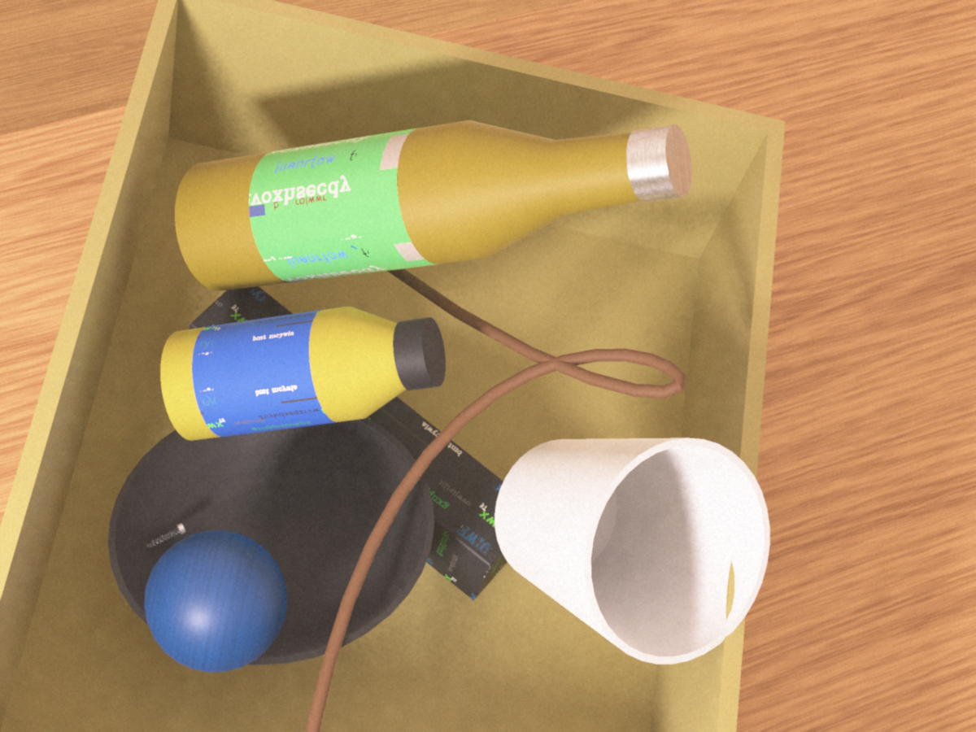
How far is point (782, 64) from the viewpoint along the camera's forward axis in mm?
1089

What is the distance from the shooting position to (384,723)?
857 mm

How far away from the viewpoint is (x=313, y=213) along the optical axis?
0.829 meters

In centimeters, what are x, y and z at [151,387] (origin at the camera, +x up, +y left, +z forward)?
(-1.0, 16.1, 91.5)

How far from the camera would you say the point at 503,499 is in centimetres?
81.6

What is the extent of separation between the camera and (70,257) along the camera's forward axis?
944 mm

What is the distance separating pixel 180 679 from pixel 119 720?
0.105 ft

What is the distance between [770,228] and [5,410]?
36.8cm

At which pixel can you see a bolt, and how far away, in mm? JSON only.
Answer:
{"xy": [167, 536], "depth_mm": 838}

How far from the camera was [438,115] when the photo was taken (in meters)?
0.936

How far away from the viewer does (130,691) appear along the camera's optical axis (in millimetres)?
842

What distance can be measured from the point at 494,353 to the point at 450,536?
0.426 ft

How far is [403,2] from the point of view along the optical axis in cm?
219.4

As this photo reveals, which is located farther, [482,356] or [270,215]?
[482,356]

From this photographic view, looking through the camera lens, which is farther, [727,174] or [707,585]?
[727,174]

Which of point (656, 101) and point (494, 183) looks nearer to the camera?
point (494, 183)

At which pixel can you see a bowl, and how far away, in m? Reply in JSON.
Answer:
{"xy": [289, 514], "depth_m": 0.865}

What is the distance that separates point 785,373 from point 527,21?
0.250 metres

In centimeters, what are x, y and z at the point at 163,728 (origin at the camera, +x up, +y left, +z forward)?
(-15.9, 14.2, 83.7)
